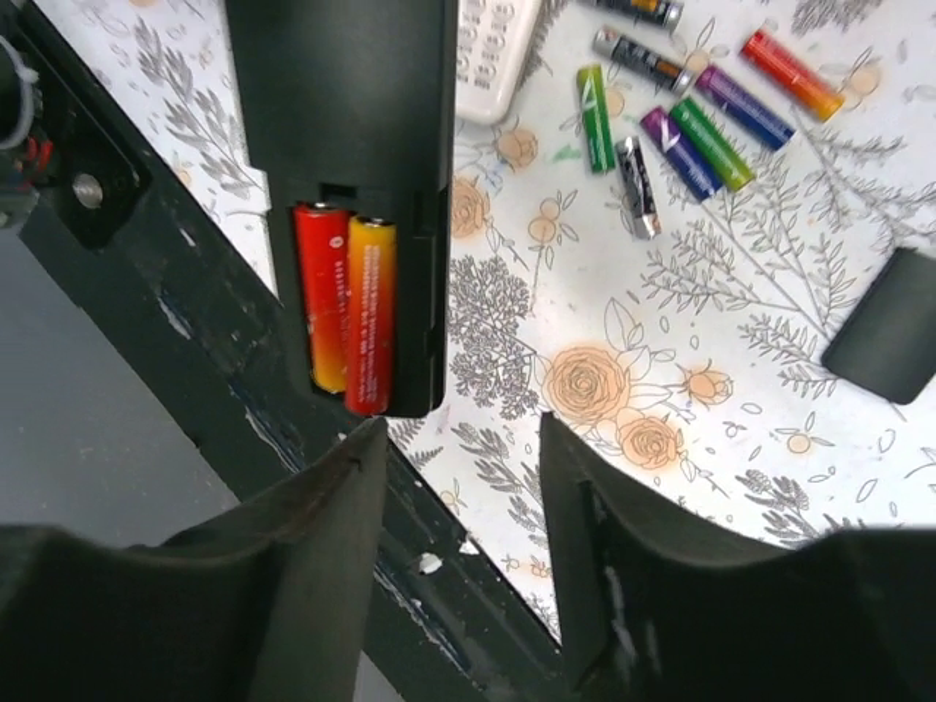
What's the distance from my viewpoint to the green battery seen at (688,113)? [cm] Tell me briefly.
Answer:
About 22.8 cm from the camera.
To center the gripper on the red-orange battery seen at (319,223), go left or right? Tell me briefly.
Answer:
Looks like left.
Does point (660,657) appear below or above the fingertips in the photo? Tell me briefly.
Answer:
Point (660,657) appears below the fingertips in the photo.
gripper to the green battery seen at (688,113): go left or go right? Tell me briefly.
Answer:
Should be right.
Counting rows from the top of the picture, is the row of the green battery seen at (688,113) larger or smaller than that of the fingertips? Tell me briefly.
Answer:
The row number is smaller for the green battery seen at (688,113).
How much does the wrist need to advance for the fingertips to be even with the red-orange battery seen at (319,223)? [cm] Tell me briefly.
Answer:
Roughly 0.8 cm ahead of the tips.
